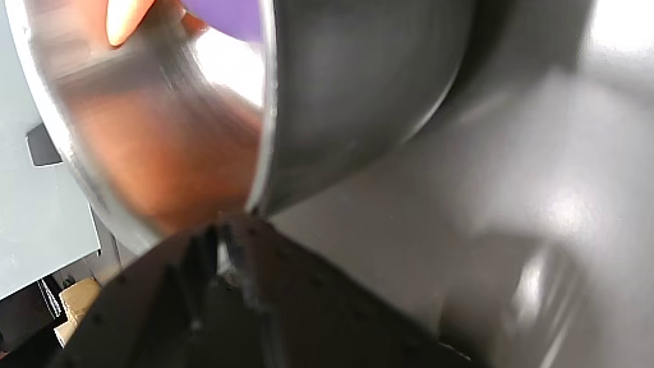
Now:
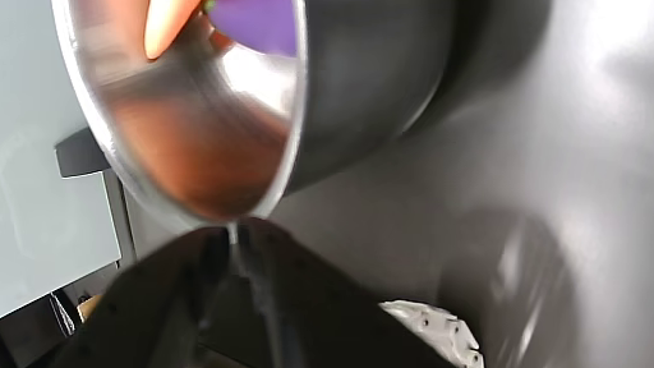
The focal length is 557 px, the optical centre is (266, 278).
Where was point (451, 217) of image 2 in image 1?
[459, 237]
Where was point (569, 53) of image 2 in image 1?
[613, 55]
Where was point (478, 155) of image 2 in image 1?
[495, 168]
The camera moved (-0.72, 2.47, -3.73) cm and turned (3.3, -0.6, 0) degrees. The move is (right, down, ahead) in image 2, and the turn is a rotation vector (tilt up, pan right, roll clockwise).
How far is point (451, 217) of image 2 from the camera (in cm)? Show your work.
In image 1: (459, 237)
Lens distortion: too large to triangulate
Depth by eye ≈ 25.1 cm
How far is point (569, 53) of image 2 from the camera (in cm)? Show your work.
In image 1: (613, 55)
Lens distortion: too large to triangulate
Depth by eye ≈ 16.6 cm
